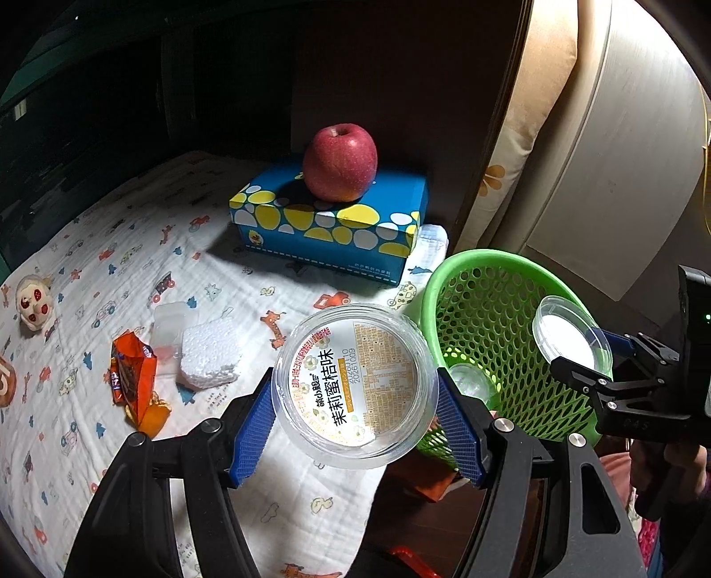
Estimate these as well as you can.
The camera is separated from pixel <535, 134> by 44.4 cm.
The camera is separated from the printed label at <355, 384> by 11.3 cm.
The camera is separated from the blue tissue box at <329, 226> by 28.0 cm.
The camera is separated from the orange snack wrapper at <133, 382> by 18.2 cm.
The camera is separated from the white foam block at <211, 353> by 23.0 cm.
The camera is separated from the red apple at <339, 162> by 24.1 cm.
